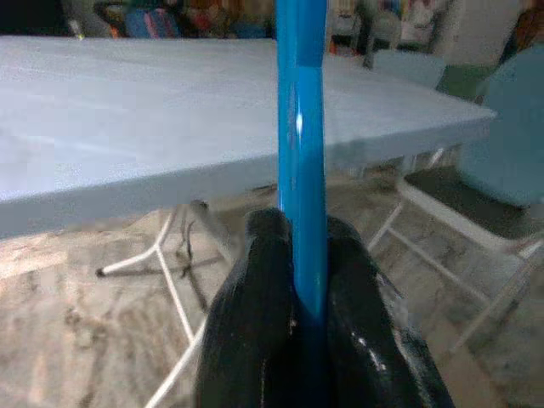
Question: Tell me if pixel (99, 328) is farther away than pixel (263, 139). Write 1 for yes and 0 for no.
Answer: 1

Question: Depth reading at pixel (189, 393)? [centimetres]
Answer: 82.9

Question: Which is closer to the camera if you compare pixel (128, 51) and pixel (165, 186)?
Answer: pixel (165, 186)

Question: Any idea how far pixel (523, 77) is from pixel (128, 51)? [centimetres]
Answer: 105.0

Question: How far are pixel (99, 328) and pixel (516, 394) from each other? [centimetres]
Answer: 112.4

